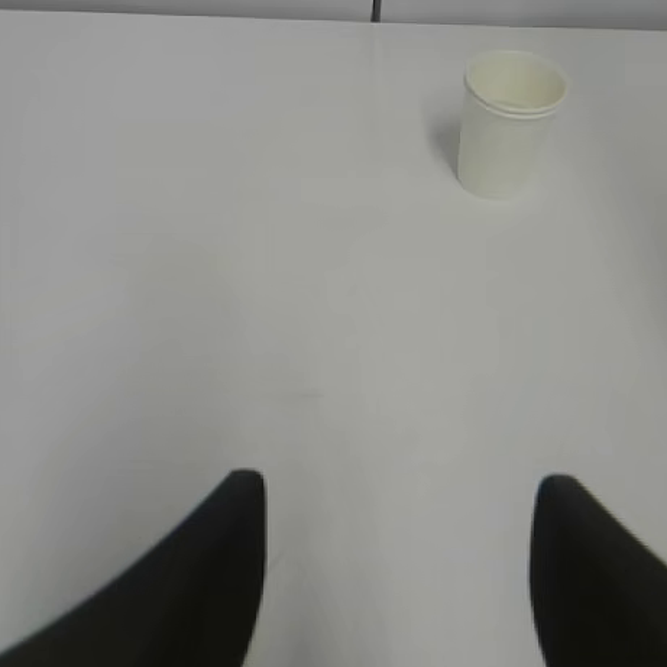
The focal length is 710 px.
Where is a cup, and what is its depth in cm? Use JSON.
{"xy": [514, 90], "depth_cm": 51.9}
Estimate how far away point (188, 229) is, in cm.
48.5
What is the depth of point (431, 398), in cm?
41.6
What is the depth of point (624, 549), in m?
0.09
